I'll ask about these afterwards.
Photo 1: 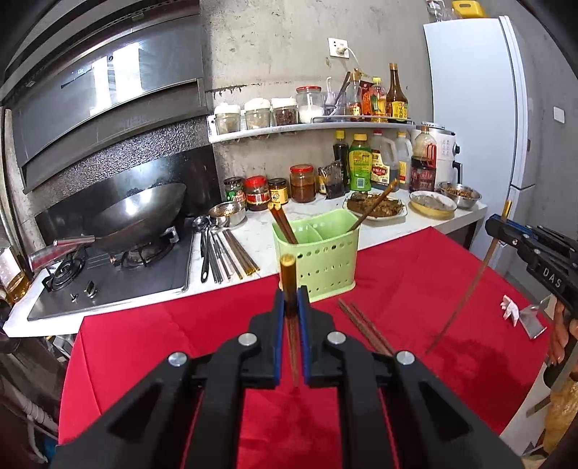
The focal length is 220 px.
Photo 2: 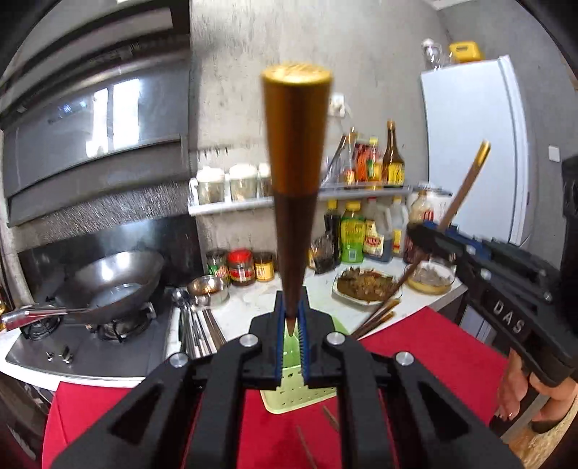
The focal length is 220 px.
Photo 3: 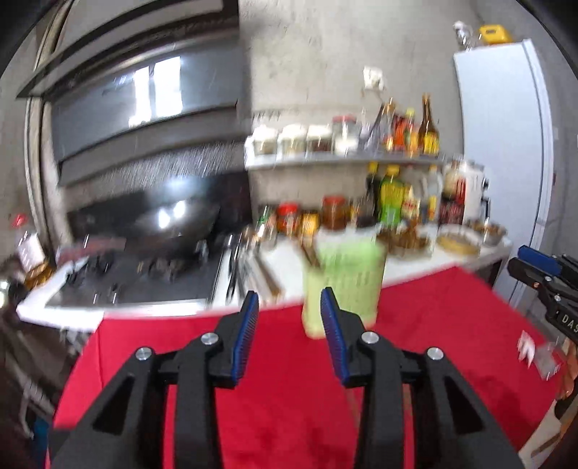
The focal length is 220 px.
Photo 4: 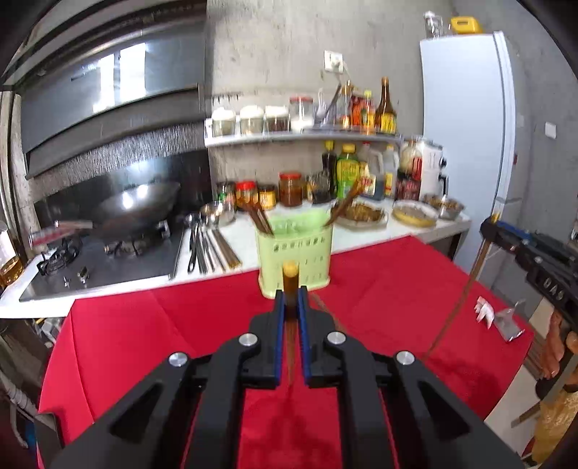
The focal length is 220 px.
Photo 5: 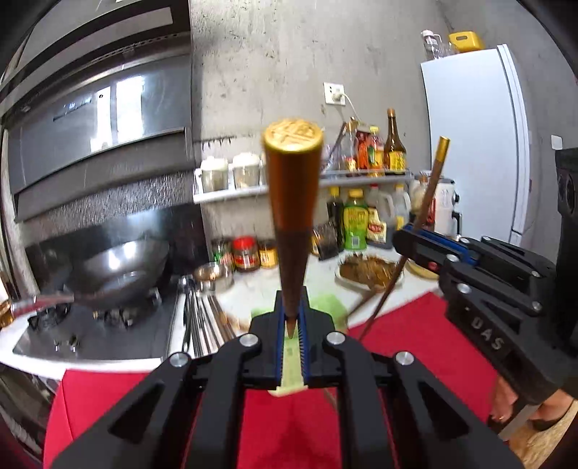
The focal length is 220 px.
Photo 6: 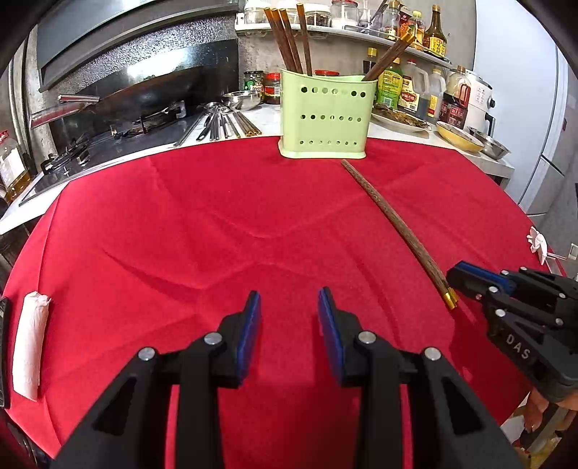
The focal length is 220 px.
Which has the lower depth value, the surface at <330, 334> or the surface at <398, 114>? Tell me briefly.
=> Looks like the surface at <330, 334>.
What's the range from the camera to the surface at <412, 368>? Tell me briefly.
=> Depth: 2.5 inches.
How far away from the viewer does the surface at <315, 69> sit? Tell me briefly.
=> I'd estimate 24.6 inches.
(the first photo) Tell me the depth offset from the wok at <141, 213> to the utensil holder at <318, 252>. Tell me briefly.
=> Just about -11.0 inches.
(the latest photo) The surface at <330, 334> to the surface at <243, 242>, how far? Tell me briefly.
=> roughly 5.4 inches
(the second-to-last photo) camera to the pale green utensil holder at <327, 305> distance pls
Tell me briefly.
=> Roughly 14.0 inches from the viewpoint.
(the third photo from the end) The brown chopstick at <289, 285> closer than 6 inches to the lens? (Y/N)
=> Y
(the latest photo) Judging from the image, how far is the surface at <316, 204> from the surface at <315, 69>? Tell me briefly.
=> That's roughly 27.9 inches.
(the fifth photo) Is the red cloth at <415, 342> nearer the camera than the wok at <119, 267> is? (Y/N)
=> Y
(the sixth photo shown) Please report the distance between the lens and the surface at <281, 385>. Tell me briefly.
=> The surface at <281, 385> sits about 4.7 inches away.
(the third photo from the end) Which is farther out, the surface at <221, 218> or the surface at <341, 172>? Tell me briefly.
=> I think the surface at <341, 172>.
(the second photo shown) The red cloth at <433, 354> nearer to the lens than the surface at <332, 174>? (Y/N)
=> Y
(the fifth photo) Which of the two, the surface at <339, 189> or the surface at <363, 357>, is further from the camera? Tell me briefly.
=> The surface at <339, 189> is more distant.
